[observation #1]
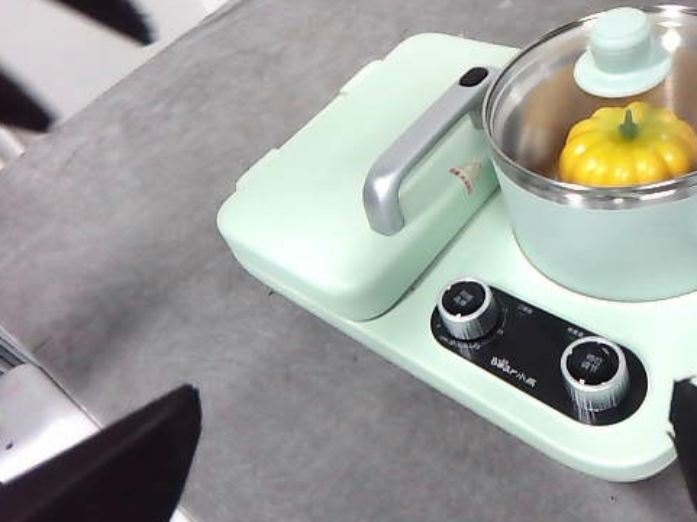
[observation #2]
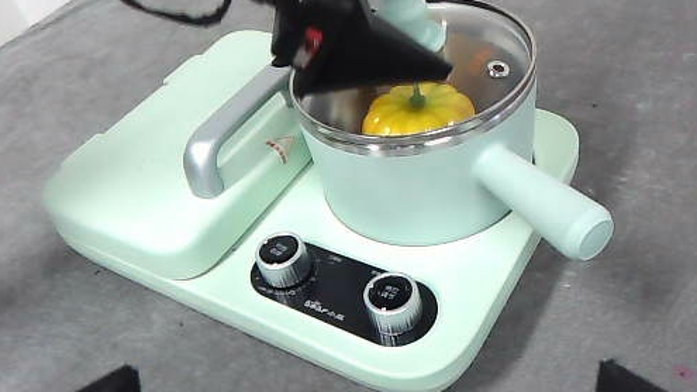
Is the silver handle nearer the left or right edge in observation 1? right
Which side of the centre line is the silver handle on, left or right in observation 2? left
